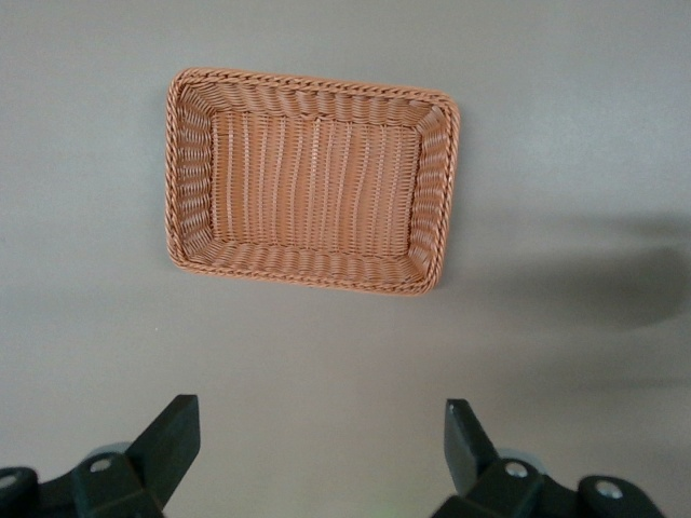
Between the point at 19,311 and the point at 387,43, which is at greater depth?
The point at 19,311.
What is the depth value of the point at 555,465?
Approx. 25.1 inches.
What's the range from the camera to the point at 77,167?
Approx. 22.3 inches.
